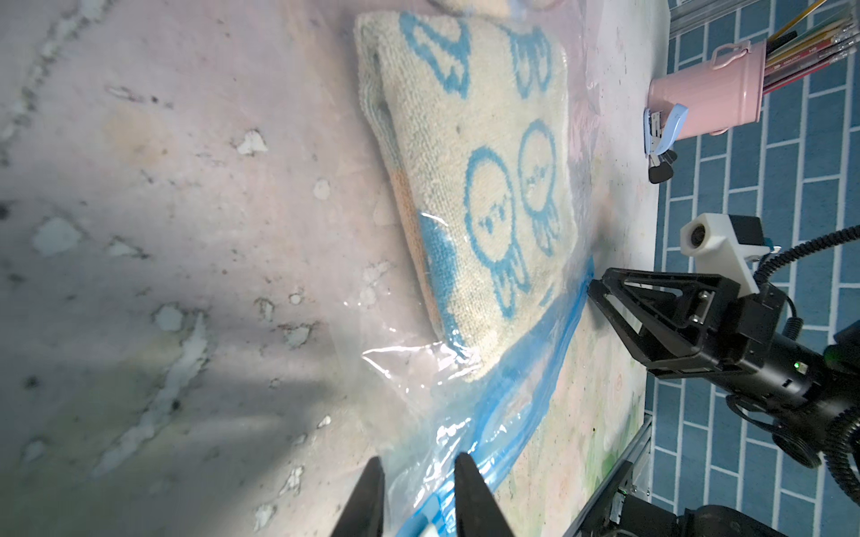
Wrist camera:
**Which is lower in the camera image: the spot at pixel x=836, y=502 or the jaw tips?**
the spot at pixel x=836, y=502

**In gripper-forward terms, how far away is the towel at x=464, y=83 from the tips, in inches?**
around 2.9in

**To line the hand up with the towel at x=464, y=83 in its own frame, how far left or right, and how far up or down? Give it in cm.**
1.7cm right; 10.2cm up

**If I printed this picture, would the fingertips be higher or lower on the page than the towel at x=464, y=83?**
lower

